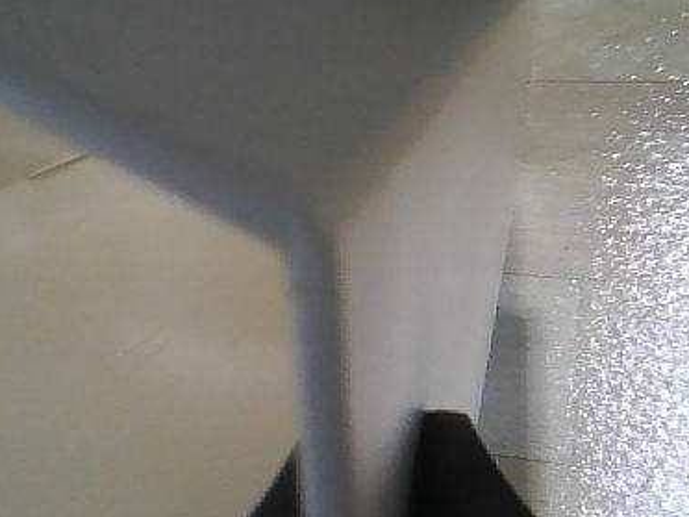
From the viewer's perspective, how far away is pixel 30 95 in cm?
6.9

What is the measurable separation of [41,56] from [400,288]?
3.8 cm

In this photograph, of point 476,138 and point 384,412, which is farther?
point 476,138

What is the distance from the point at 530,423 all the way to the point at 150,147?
59.1cm

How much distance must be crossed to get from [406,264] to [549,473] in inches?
22.48

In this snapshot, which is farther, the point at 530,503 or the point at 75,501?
the point at 530,503

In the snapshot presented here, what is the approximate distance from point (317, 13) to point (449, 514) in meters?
0.058

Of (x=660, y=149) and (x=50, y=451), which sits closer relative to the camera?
(x=50, y=451)

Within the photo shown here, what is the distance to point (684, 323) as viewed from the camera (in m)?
0.588

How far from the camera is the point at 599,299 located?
1.983ft

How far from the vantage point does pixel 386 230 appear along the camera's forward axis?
0.257 feet

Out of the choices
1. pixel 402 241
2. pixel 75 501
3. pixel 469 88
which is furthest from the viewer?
pixel 75 501

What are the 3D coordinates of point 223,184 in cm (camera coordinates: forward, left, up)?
(6.5, 0.8, 0.5)

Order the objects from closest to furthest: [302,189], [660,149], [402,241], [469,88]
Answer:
[302,189]
[402,241]
[469,88]
[660,149]

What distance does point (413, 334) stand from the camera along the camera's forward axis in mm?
103

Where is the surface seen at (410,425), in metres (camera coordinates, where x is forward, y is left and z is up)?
(0.112, -0.008, -0.020)

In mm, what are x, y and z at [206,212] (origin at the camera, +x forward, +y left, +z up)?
(65, 10, 3)

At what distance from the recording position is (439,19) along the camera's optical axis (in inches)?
4.74

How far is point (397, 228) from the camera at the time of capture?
0.273 ft

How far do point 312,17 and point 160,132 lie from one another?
4.2 cm

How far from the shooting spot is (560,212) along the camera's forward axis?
608 mm

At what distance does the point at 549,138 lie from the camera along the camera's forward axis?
0.607m
